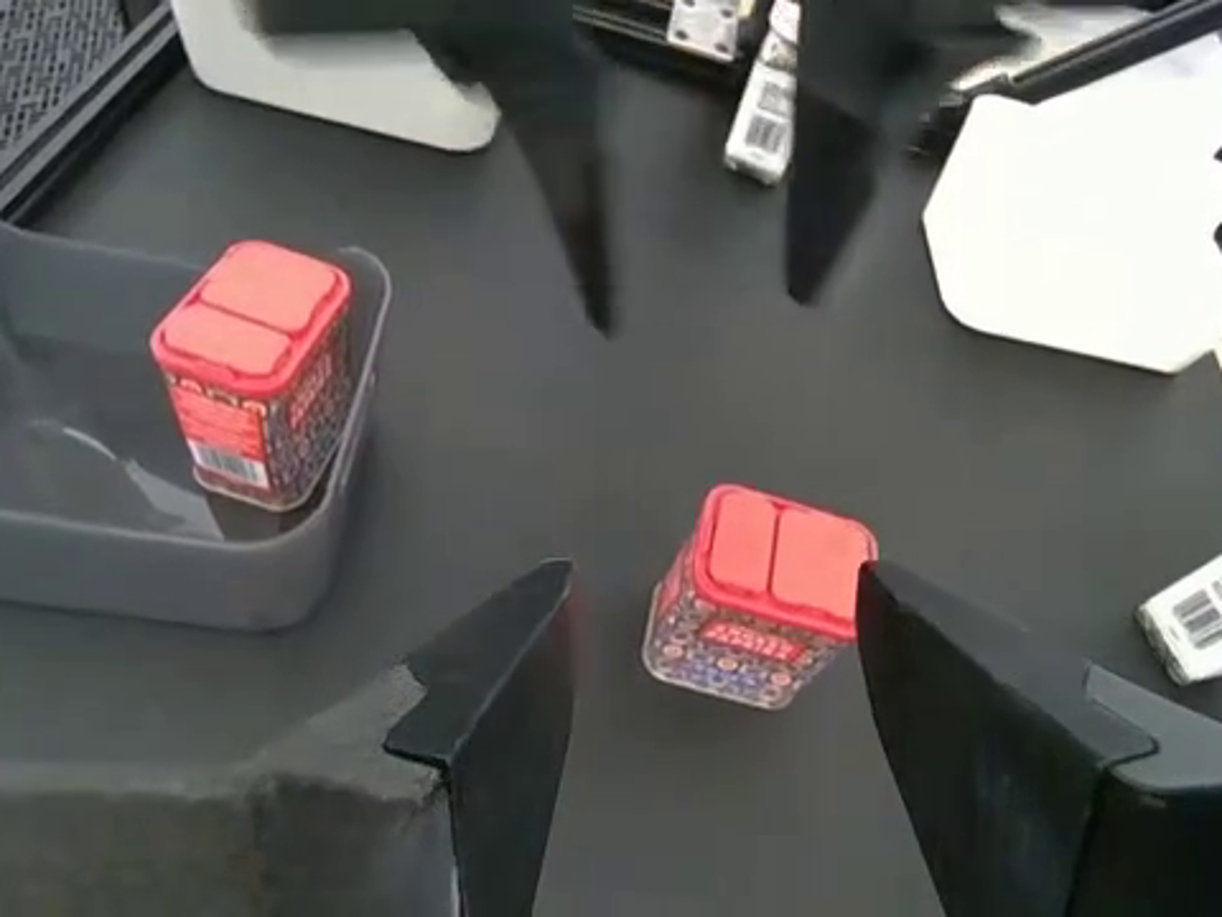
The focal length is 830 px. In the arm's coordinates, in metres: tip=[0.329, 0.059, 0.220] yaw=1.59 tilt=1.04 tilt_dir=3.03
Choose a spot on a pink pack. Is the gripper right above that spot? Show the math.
Pink pack: pixel (762, 594)
Going straight down, the gripper lands: below the picture
Offset right in the picture ~ 0.064 m
Offset up in the picture ~ 0.090 m
Picture right, in the arm's axes = (cos(yaw), sin(yaw)) = (cos(1.59), sin(1.59)) = (-0.019, 1.000)
Picture up, in the arm's axes = (-sin(yaw), cos(yaw)) = (-1.000, -0.019)
Move = offset right * picture right + offset up * picture up = 0.064 * (-0.019, 1.000) + 0.090 * (-1.000, -0.019) = (-0.091, 0.062) m
New position = tip + move = (0.329, 0.059) + (-0.091, 0.062) = (0.238, 0.121) m
Distance to move = sqrt((-0.091)**2 + 0.062**2) = 0.110 m
Lined up (within 0.02 m)? 0.110 >= 0.02, so no
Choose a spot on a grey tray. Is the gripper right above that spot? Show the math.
Grey tray: pixel (62, 551)
Going straight down, the gripper lands: below the picture
Offset right in the picture ~ -0.157 m
Offset up in the picture ~ 0.083 m
Picture right, in the arm's axes = (cos(yaw), sin(yaw)) = (cos(1.59), sin(1.59)) = (-0.019, 1.000)
Picture up, in the arm's axes = (-sin(yaw), cos(yaw)) = (-1.000, -0.019)
Move = offset right * picture right + offset up * picture up = -0.157 * (-0.019, 1.000) + 0.083 * (-1.000, -0.019) = (-0.080, -0.159) m
New position = tip + move = (0.329, 0.059) + (-0.080, -0.159) = (0.249, -0.100) m
Distance to move = sqrt((-0.080)**2 + (-0.159)**2) = 0.178 m
Lined up (within 0.02 m)? 0.178 >= 0.02, so no
